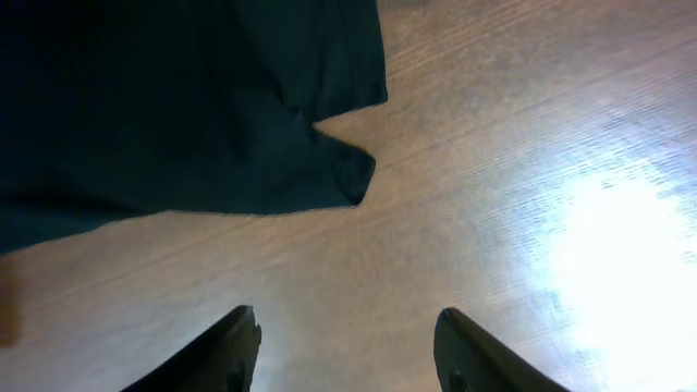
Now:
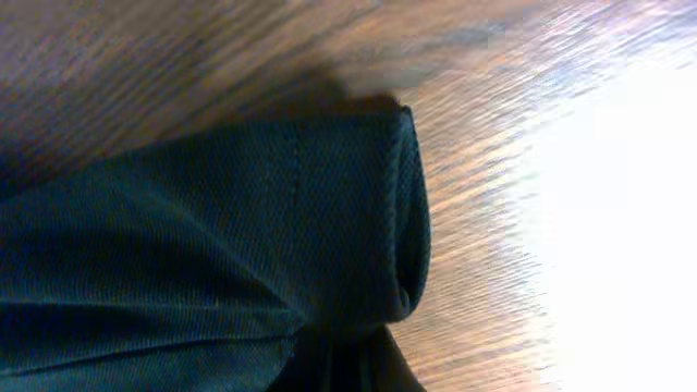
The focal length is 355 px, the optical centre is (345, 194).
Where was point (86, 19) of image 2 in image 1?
out of view
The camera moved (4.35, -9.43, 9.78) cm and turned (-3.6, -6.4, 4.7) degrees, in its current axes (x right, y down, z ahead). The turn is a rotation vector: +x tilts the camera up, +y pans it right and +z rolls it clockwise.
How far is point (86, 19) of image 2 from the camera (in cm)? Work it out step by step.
Same point in image 1: out of view, so can't triangulate
Depth ≈ 8.4 cm
